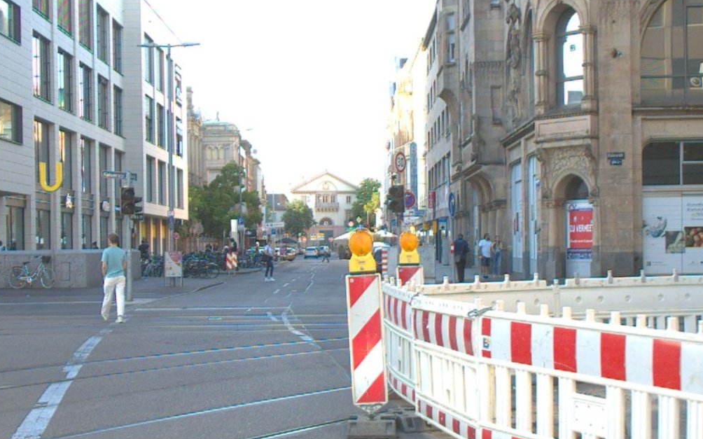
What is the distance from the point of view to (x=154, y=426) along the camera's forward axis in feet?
30.6

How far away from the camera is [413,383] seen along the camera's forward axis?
1030cm

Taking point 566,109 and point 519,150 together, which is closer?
point 566,109

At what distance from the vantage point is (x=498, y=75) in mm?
46522

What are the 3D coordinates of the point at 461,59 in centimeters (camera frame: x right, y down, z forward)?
(498, -695, 5177)

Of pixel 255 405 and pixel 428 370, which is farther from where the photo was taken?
pixel 255 405

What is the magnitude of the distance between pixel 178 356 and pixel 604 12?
23486 millimetres

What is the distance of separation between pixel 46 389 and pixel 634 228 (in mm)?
26232

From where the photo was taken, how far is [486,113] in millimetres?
46524

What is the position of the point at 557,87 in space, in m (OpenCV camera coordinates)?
(6.60, -4.03, 36.51)

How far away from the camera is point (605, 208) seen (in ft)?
114

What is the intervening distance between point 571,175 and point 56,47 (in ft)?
121

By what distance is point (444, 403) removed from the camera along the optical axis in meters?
8.88

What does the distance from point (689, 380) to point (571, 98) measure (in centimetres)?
3075

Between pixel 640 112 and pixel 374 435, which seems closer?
pixel 374 435

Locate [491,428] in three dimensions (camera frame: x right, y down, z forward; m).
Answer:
(0.91, 1.30, 7.38)

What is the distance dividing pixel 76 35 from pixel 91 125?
231 inches

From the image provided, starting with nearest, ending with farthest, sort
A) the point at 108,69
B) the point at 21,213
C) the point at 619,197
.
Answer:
the point at 619,197 → the point at 21,213 → the point at 108,69

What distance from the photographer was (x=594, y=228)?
35.2 meters

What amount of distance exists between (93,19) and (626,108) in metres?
46.8

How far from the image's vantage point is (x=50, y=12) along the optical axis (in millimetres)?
63126

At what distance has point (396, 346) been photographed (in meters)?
11.1

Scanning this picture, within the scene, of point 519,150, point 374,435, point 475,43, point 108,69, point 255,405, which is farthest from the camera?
point 108,69
